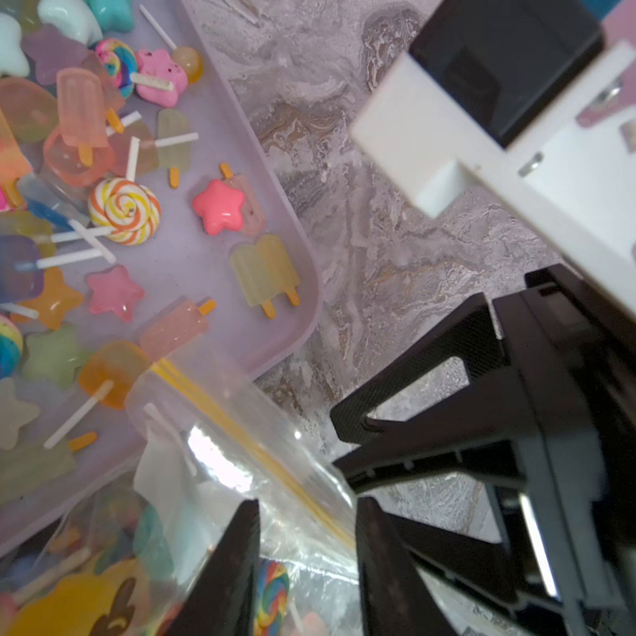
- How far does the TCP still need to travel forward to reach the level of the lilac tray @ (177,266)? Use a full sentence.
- The remaining forward travel before the fingers are even with the lilac tray is 0.089 meters.
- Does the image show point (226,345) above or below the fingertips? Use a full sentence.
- In the image, point (226,345) is above the fingertips.
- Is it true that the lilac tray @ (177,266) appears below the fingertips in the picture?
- No.
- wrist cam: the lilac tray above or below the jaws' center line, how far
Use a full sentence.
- The TCP, moving up or down in the tool frame to center on the lilac tray, needs to go 0.033 meters up.
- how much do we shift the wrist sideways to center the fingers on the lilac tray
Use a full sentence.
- With respect to the gripper tips, the lateral displacement of the lilac tray is 0.059 meters to the left.
